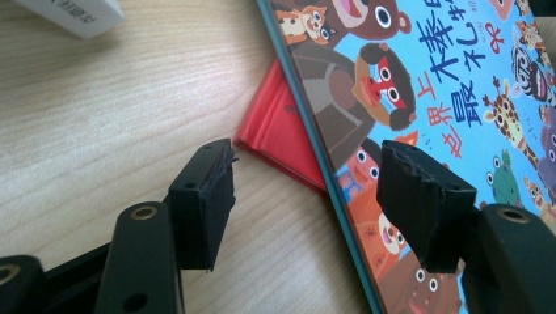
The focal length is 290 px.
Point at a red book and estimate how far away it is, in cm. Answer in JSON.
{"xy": [270, 135], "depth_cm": 11.6}
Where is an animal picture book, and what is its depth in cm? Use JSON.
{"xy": [424, 73], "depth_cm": 16.6}
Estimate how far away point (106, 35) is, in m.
0.105
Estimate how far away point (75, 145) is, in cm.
9.5
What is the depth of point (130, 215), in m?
0.064
